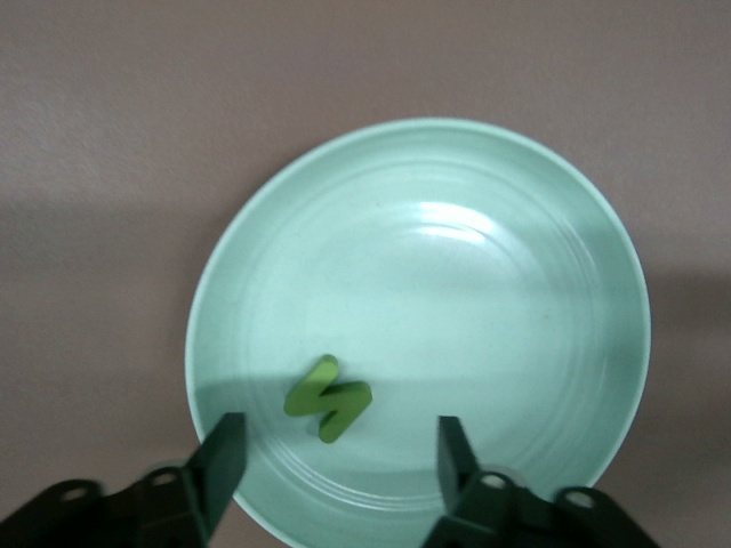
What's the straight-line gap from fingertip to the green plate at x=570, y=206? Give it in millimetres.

136 mm

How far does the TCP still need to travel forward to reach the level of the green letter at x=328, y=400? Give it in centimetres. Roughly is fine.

3 cm

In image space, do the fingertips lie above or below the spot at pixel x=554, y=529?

above

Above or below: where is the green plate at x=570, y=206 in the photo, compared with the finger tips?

above

